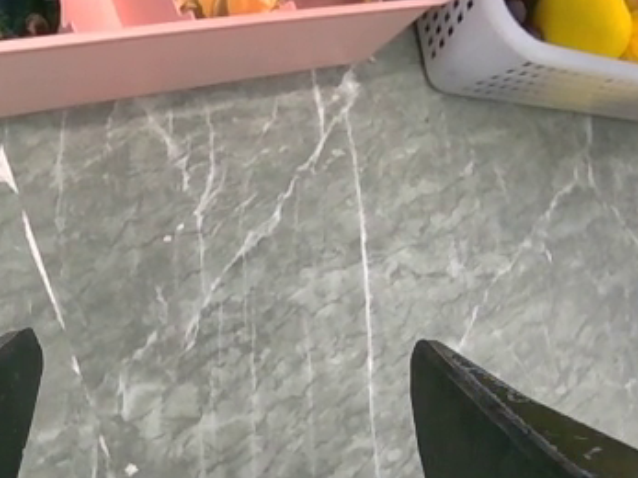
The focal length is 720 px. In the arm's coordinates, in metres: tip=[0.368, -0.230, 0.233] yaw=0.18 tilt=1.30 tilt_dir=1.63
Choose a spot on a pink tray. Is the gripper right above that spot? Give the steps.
Pink tray: pixel (129, 46)
Spot straight below the gripper: (46, 464)
Error right in the picture ≈ 0.002 m
Error up in the picture ≈ 0.177 m
Picture right, in the arm's axes = (cos(yaw), sin(yaw)) = (cos(0.18), sin(0.18)) = (0.984, 0.179)
Picture up, in the arm's axes = (-sin(yaw), cos(yaw)) = (-0.179, 0.984)
Move = error right × picture right + error up × picture up = 0.002 × (0.984, 0.179) + 0.177 × (-0.179, 0.984) = (-0.030, 0.175) m
New position = tip + move = (0.368, -0.230) + (-0.030, 0.175) = (0.338, -0.055) m
Distance to move = √((-0.030)² + 0.175²) = 0.178 m
Lined up (within 0.02 m)? 0.178 ≥ 0.02, so no
